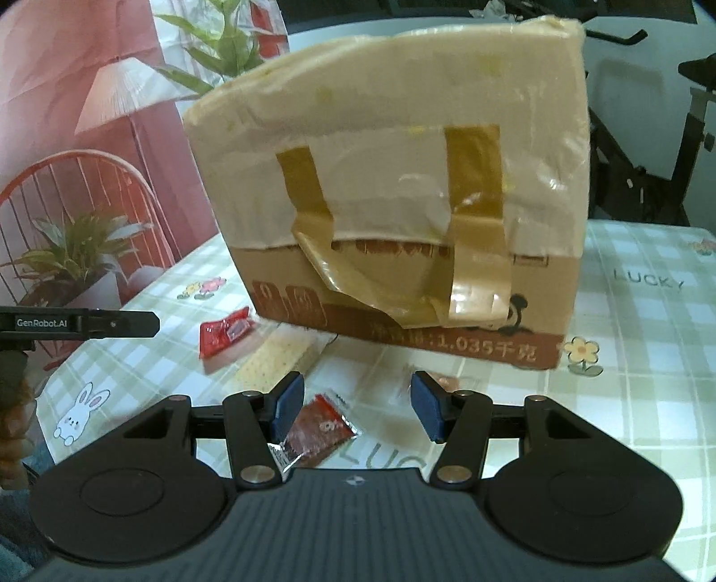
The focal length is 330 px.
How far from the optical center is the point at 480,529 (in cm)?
4.1

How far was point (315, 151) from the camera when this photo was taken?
18.9cm

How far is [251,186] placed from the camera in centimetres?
23.2

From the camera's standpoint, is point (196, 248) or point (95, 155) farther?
point (196, 248)

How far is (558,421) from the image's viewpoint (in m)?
0.07

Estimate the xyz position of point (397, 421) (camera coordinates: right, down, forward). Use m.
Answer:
(0.028, 0.083, 0.210)

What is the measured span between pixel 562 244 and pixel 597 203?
1232mm

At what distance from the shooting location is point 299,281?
273 mm

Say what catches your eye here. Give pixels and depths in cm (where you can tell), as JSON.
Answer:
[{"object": "exercise bike", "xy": [684, 158]}, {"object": "pale cracker pack", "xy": [278, 363], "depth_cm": 25.7}, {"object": "dark red-brown sachet", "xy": [320, 430], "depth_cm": 21.6}]

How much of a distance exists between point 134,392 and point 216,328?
12.0 cm

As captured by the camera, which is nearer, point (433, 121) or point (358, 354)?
point (433, 121)

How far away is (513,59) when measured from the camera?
0.11 metres

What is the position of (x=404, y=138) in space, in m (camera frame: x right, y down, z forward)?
(0.026, -0.082, 0.160)

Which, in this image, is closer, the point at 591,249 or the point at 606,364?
the point at 606,364

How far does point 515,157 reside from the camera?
0.456 ft

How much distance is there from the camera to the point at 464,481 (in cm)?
5.4

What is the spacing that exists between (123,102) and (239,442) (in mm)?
671

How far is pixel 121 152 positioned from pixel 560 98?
0.65 meters
